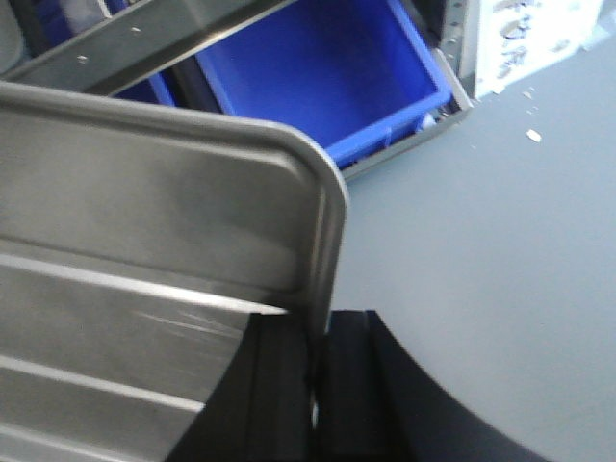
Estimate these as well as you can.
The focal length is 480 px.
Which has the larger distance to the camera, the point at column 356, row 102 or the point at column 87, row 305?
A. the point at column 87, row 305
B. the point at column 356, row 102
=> B
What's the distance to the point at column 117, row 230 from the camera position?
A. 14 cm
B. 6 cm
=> A
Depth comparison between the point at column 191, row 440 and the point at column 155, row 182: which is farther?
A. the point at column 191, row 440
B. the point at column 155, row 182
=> B
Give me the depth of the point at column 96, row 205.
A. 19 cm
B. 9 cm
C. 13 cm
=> C
